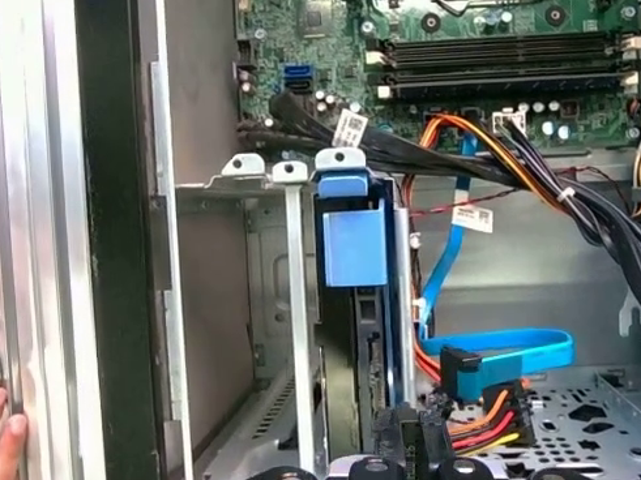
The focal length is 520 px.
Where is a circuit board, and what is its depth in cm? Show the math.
Pixel: (293, 16)
Edges: (236, 30), (636, 30)
Apparent size = 636 - 236 = 400 px
Actual size ≈ 24.0 cm
Depth = focal length · actual size / apparent size = 520 · 24.0 / 400 = 31.2 cm
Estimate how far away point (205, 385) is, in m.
0.24
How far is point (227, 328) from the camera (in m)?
0.28
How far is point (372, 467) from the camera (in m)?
0.12
